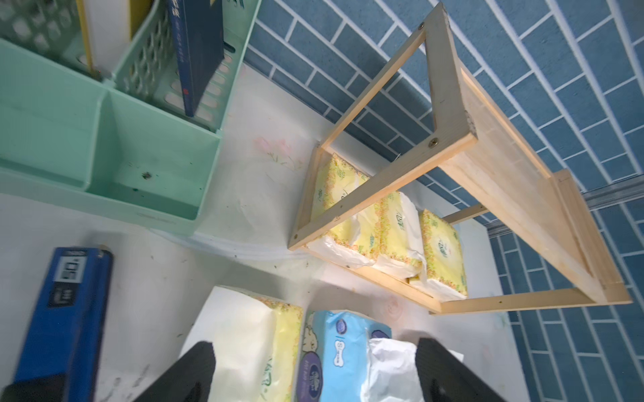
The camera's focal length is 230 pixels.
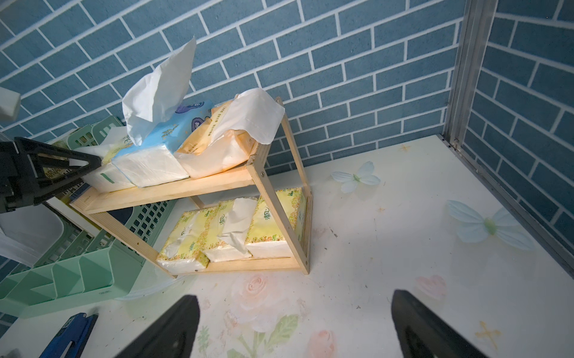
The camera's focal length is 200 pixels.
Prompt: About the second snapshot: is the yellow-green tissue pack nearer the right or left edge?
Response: Left.

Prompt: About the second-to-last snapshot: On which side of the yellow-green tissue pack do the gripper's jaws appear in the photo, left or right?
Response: Left.

